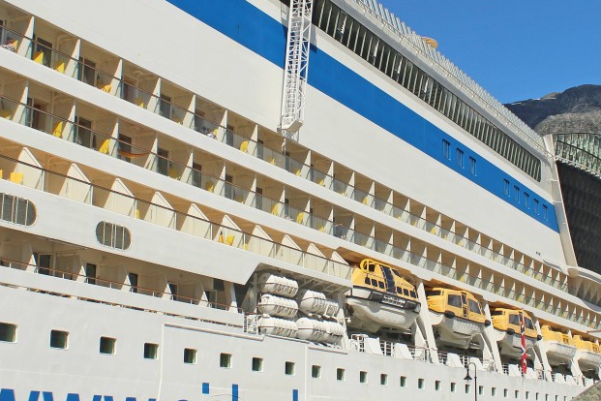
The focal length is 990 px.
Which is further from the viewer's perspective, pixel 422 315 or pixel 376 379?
pixel 422 315

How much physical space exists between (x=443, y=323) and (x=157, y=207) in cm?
1723

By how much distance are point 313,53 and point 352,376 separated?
11.5m

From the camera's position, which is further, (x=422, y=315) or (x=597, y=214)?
(x=597, y=214)

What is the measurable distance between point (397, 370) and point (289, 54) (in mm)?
11241

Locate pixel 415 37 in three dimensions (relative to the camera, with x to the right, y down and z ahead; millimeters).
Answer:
(5011, -7086, 42868)

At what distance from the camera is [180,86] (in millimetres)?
28236

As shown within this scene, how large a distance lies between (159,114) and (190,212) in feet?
9.39

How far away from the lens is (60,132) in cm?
2430

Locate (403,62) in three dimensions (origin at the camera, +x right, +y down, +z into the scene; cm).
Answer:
(431, -578, 4138)

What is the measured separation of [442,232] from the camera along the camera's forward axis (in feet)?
143

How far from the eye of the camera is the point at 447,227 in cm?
4442

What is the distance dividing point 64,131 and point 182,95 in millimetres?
5234

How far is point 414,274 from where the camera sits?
39.4m

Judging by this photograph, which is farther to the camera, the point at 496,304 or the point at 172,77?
the point at 496,304

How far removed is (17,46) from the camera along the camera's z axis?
78.0 ft

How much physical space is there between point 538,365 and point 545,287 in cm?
499

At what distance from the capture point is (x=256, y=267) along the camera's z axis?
2985cm

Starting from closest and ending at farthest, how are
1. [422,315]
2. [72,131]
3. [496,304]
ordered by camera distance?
[72,131]
[422,315]
[496,304]

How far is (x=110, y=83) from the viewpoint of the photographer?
2616cm

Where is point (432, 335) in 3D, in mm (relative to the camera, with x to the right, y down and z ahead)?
(5167, 5288, 38868)

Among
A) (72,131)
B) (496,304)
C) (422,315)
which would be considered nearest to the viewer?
(72,131)

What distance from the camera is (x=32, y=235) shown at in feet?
74.6
